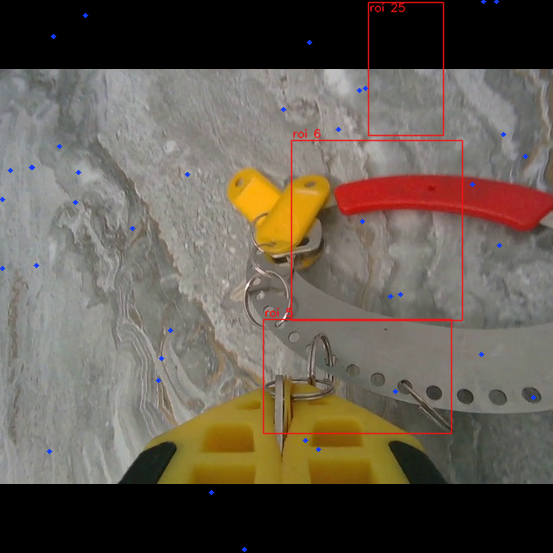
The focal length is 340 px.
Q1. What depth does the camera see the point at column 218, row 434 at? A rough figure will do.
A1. 71 mm

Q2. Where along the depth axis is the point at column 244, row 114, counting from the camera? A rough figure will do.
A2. 205 mm

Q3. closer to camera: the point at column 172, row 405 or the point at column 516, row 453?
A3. The point at column 516, row 453

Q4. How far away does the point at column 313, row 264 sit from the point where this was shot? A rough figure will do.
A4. 156 mm

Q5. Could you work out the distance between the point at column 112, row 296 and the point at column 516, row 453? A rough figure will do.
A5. 206 mm

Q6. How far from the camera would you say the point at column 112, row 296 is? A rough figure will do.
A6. 203 mm

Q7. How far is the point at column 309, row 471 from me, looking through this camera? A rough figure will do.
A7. 56 mm

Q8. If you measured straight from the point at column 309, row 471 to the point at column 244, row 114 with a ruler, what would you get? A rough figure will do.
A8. 201 mm

